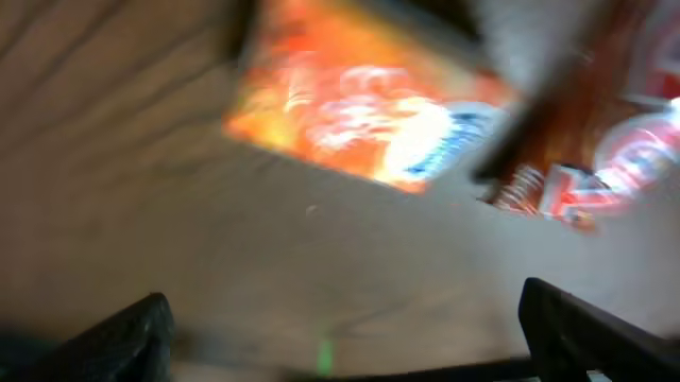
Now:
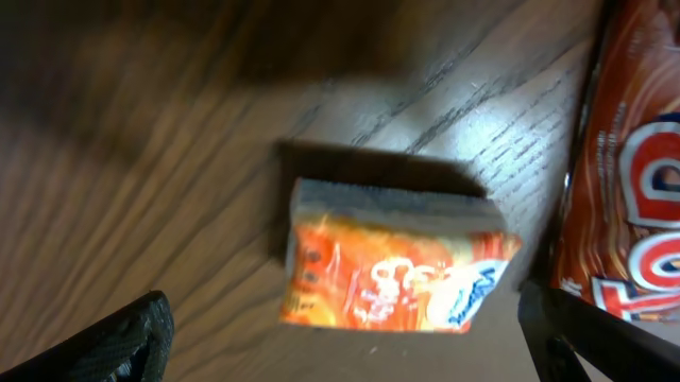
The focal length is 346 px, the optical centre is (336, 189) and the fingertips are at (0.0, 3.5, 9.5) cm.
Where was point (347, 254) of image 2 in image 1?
[319, 42]
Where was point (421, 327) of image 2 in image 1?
[375, 175]
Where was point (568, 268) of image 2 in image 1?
[531, 151]
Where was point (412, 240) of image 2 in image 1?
[400, 49]
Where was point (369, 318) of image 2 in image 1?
[322, 145]
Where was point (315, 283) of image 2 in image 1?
[272, 76]
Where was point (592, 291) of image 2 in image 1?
[546, 179]
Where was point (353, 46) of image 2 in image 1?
out of view
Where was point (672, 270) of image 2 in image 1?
[634, 162]
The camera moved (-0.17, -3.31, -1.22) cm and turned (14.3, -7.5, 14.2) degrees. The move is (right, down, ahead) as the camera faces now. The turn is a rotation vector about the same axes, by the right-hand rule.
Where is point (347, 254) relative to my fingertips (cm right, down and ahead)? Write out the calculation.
Match in image 1: (319, 42)
Lens distortion: small
With the camera's turn undone = (319, 42) rotated by (-14.3, 7.5, -14.2) degrees = (341, 138)
Shift in y = 138 - 254 = -116 px
Pixels from centre = 138 - 189 = -51 px
Depth = (focal length * move down - pixels from centre * move ahead) / shift = (346 * (-3.31) - (-51) * (-1.22)) / (-116) = (-1145.26 - 62.22) / (-116) = -1207.48 / (-116) = 10.4 cm
Right of the camera = (x - centre x) * depth / focal length = (347 - 336) * 10.4 / 346 = 0.3 cm
Down from the camera = (y - centre y) * depth / focal length = (254 - 189) * 10.4 / 346 = 2.0 cm
From the fingertips = (right, down, depth) - fingertips = (0.3, 2.0, 10.4) - (0.0, 3.5, 9.5) = (0.3, -1.5, 0.9) cm
Between the fingers? maybe
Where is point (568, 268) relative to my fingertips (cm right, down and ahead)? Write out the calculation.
Match in image 1: (531, 151)
Lens distortion: small
With the camera's turn undone = (531, 151) rotated by (-14.3, 7.5, -14.2) degrees = (586, 181)
Shift in y = 181 - 268 = -87 px
Pixels from centre = 181 - 189 = -8 px
Depth = (focal length * move down - pixels from centre * move ahead) / shift = (346 * (-3.31) - (-8) * (-1.22)) / (-87) = (-1145.26 - 9.76) / (-87) = -1155.02 / (-87) = 13.3 cm
Right of the camera = (x - centre x) * depth / focal length = (568 - 336) * 13.3 / 346 = 8.9 cm
Down from the camera = (y - centre y) * depth / focal length = (268 - 189) * 13.3 / 346 = 3.0 cm
From the fingertips = (right, down, depth) - fingertips = (8.9, 3.0, 13.3) - (0.0, 3.5, 9.5) = (8.9, -0.5, 3.8) cm
Between the fingers? no
